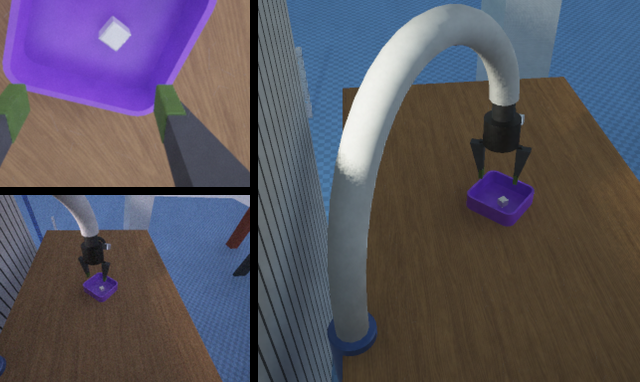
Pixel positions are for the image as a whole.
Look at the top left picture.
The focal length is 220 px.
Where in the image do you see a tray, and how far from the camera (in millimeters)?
(81, 2), 174 millimeters

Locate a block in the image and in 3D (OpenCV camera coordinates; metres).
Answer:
[114, 33], at (-0.008, -0.049, 0.173)

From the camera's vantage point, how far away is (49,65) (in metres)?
0.205

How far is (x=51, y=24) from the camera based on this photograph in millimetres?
182

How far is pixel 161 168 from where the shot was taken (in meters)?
0.314

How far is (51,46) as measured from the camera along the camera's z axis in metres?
0.194

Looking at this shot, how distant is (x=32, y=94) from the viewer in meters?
0.225

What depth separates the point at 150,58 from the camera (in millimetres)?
211

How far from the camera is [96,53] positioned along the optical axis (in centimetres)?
20.2
